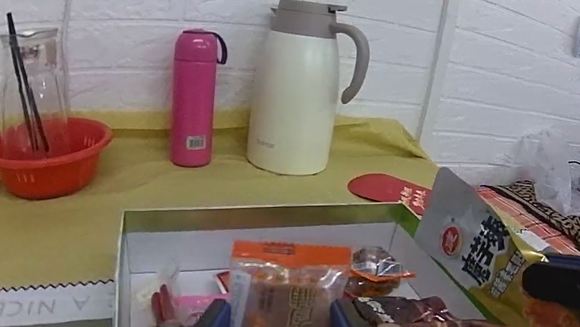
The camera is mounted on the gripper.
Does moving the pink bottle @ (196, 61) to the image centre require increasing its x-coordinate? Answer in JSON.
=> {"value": "yes"}
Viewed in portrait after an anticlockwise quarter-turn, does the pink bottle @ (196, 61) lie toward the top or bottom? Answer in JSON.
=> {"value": "bottom"}
